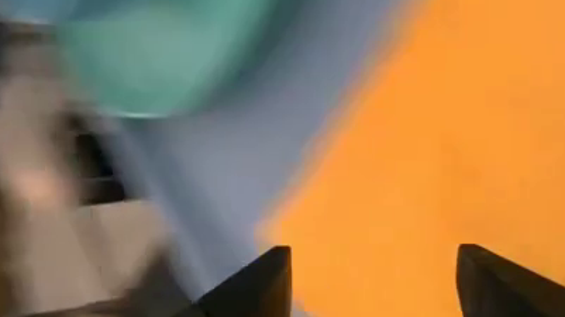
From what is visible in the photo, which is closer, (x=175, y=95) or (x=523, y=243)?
(x=523, y=243)

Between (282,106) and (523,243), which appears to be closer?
(523,243)

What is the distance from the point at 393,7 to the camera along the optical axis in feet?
0.665

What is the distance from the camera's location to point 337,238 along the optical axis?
0.215 m

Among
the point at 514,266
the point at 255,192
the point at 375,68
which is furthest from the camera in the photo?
the point at 255,192

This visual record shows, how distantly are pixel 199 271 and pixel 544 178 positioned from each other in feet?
0.637

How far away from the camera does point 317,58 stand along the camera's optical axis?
23.4 cm

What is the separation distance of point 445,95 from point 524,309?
11.9cm

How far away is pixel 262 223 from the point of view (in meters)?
0.269

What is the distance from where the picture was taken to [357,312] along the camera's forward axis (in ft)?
0.678

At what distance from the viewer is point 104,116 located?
34.6cm

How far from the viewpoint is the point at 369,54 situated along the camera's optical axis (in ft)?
0.698

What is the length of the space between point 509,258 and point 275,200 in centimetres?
13.4

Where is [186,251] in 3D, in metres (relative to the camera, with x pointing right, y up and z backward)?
(-0.057, -0.056, -0.278)

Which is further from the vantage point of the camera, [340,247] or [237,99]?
[237,99]

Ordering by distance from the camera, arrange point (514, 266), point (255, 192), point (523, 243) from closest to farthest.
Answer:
point (514, 266) → point (523, 243) → point (255, 192)

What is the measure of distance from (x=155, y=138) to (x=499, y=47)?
239 millimetres

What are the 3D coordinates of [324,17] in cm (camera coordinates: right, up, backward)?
(2.1, 6.9, -22.8)

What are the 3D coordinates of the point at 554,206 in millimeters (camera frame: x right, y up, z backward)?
(96, -17, -151)

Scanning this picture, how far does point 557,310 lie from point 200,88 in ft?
0.703

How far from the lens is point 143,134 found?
1.089ft

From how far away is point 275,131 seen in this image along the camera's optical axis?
10.16 inches

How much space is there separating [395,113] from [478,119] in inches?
1.41
